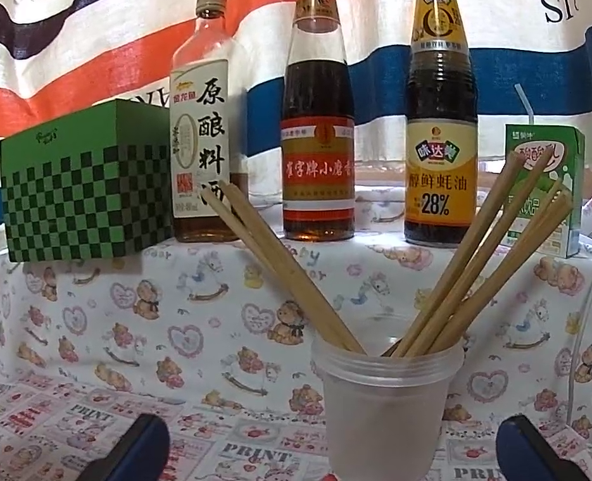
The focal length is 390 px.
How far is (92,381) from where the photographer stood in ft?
1.178

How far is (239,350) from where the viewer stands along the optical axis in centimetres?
31.6

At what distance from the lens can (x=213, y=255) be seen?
0.307 metres

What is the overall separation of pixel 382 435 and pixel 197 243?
21.9 cm

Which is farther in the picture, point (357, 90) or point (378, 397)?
point (357, 90)

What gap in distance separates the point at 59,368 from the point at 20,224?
0.544 feet

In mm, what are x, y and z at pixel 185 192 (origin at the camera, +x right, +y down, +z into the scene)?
(-99, -45, 337)

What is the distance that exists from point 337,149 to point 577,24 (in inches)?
10.02

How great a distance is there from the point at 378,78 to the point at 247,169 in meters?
0.143

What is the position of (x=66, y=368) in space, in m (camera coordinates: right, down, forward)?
(-0.262, 0.131, 0.364)

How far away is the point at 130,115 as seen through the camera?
0.296 metres

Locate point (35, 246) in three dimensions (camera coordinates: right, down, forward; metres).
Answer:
(-0.259, -0.006, 0.323)

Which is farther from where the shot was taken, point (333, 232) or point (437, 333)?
point (333, 232)

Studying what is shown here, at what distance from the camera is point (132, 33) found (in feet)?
1.202

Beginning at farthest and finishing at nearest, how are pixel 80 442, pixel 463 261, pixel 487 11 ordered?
pixel 487 11 > pixel 80 442 > pixel 463 261

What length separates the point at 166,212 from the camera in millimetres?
360

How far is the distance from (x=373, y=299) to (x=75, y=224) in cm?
26.3

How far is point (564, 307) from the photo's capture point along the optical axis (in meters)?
0.250

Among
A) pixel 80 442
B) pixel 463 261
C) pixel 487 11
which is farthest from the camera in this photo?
pixel 487 11

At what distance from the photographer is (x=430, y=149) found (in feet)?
0.905

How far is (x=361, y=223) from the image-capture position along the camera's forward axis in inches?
15.12

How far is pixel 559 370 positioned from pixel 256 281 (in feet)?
0.868
